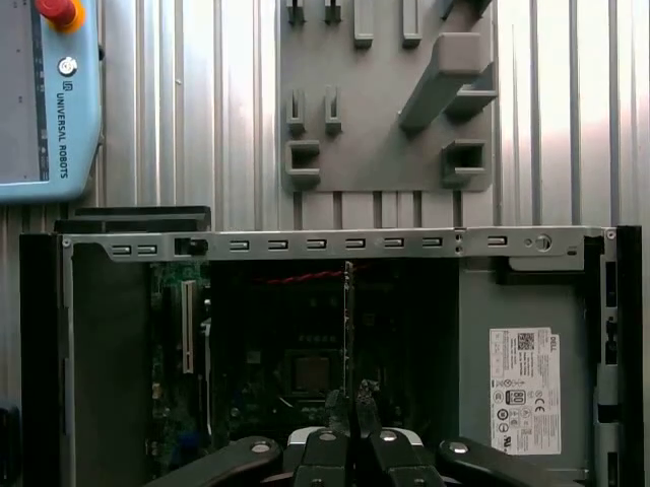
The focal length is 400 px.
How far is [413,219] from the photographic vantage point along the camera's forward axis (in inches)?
15.66

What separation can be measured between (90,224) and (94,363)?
11.3 cm

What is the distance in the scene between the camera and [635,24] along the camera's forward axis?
39.6cm

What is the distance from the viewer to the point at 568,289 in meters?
0.242

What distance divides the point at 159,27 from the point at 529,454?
0.480 metres

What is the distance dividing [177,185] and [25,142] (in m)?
0.142

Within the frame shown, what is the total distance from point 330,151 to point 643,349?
286 millimetres

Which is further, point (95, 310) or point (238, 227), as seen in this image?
point (238, 227)

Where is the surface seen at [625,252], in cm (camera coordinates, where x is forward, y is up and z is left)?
(23.0, -0.2, -17.4)

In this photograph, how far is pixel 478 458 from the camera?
0.332 ft

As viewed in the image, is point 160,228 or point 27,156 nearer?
point 160,228

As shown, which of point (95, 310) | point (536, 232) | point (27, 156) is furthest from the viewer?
point (27, 156)

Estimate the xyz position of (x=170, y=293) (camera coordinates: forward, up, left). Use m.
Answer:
(0.383, -0.043, 0.146)

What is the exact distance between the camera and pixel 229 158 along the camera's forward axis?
399mm

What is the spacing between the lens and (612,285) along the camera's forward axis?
23.3cm

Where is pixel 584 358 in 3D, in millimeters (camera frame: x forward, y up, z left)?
(242, -67, -158)

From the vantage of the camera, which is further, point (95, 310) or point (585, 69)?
point (585, 69)

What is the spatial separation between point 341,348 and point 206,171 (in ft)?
0.714

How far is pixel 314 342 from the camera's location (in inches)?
15.06

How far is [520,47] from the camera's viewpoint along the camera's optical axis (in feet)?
1.305

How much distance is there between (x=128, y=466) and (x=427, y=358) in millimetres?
270

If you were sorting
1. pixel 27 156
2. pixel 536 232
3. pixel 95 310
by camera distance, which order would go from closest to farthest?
pixel 536 232 < pixel 95 310 < pixel 27 156

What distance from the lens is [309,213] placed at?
398 millimetres
